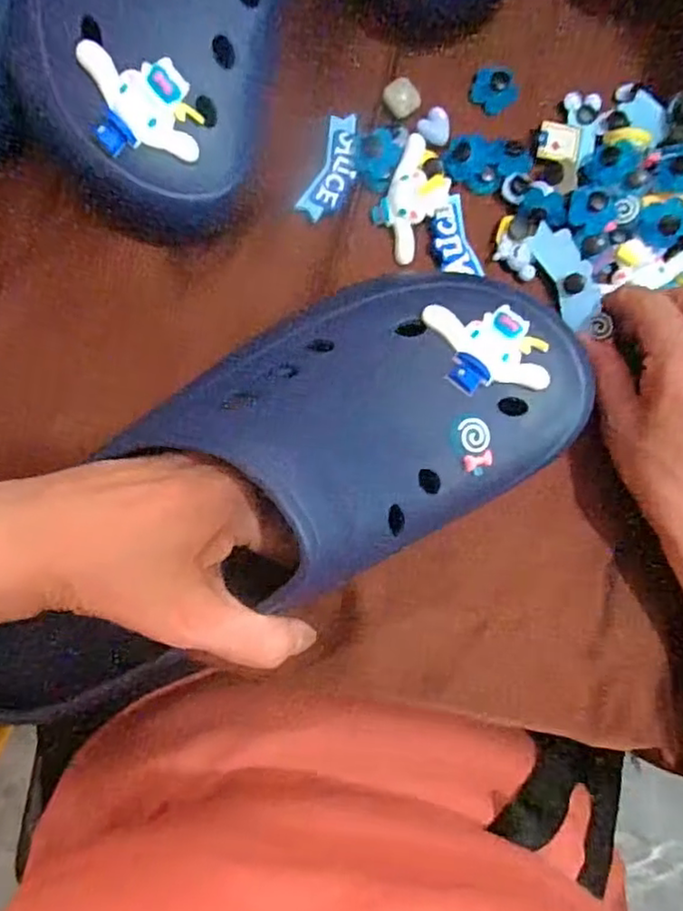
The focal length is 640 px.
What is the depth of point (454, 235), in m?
0.34
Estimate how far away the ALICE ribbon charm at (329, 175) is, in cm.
33.9
